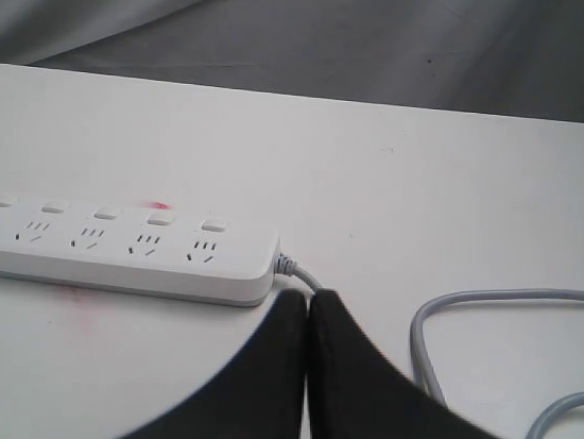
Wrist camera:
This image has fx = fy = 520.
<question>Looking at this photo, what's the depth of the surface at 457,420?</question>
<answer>roughly 6.6 cm</answer>
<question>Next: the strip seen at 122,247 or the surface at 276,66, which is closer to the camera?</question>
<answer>the strip seen at 122,247</answer>
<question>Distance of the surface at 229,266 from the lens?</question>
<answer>roughly 36.8 cm</answer>
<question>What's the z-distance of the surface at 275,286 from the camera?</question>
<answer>roughly 39.1 cm</answer>
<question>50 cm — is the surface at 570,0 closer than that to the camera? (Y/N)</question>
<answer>N</answer>
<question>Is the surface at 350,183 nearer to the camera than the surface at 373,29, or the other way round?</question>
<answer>the surface at 350,183</answer>
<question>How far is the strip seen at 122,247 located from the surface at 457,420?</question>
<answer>roughly 34.8 cm</answer>
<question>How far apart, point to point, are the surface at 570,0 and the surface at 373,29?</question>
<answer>roughly 40.5 cm</answer>
